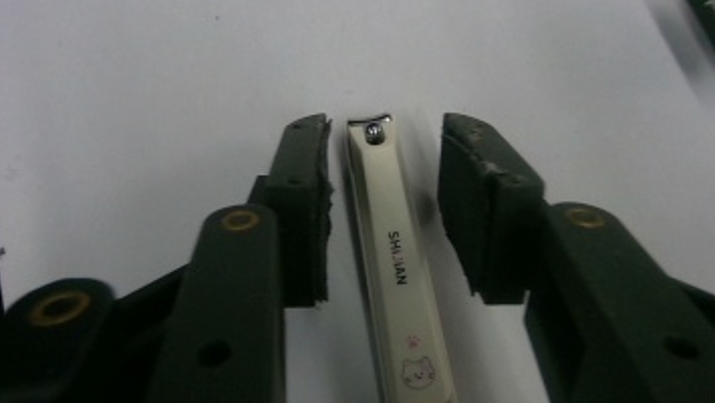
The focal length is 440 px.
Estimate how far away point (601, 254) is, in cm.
6.4
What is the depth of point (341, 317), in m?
0.104
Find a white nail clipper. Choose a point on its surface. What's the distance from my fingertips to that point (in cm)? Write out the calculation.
Where the fingertips would meet: at (388, 186), depth ≈ 11.2 cm
White nail clipper: at (405, 319), depth ≈ 9.2 cm
Forward = object depth - fingertip depth = 9.2 - 11.2 = -2.0 cm
Right of the fingertips ≈ 0.2 cm
Down from the fingertips ≈ 2.7 cm
Total distance = sqrt(forward^2 + right^2 + down^2) = sqrt((-2.0)^2 + 0.2^2 + 2.7^2) = 3.4 cm
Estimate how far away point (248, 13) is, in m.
0.124
